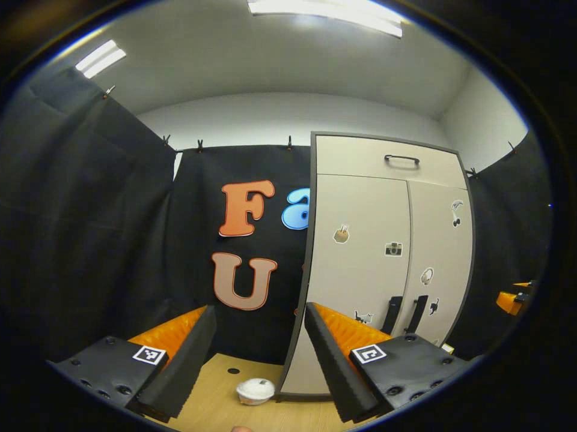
For point <102, 210> versus point <256, 176>, the deeper object is point <256, 176>.
Judging by eye, the tall beige shoe cabinet @ <375, 240> is 525mm from the camera.
From the camera's viewpoint, the farther of point <392, 272> and point <186, 336> is point <392, 272>.
In camera coordinates, point <151, 156> has a depth of 833mm.
Point <276, 209> has a depth from the camera of 963mm.
Point <185, 185> sits 1022mm from the camera.
